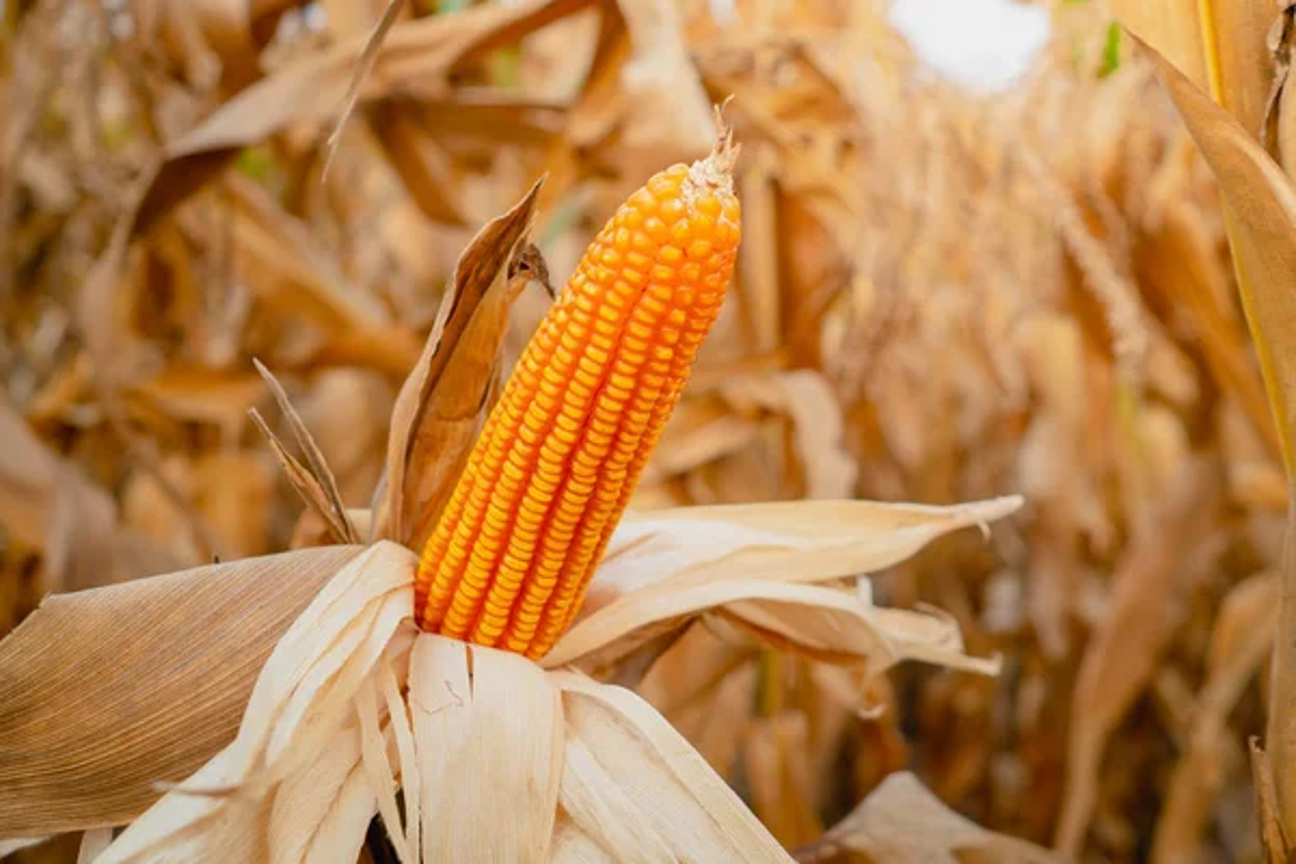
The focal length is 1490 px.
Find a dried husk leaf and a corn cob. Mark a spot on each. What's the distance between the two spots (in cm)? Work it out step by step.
Dried husk leaf: at (767, 579), depth ≈ 48.5 cm
Corn cob: at (584, 415), depth ≈ 41.5 cm
Gap across the image ≈ 7.7 cm
Depth gap = 48.5 - 41.5 = 7.0 cm
Distance = √(gap across the image² + depth gap²) = √(7.7² + 7.0²) = 10.4 cm
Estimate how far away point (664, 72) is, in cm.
62.8
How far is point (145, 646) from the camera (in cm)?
41.4
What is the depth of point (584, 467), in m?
0.42
